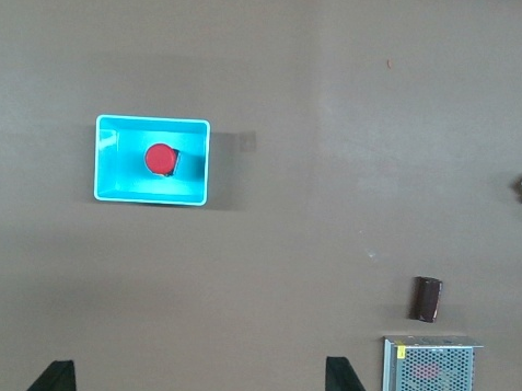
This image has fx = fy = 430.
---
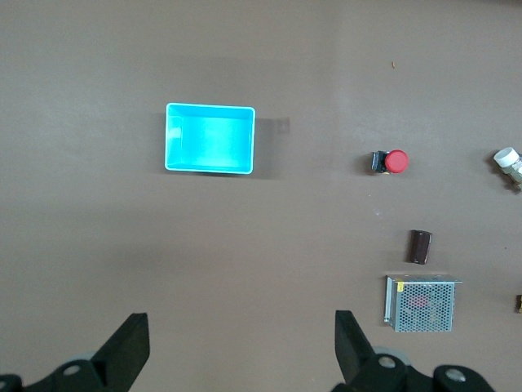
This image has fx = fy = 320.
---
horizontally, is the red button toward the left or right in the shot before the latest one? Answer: left
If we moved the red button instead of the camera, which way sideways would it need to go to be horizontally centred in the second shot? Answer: left
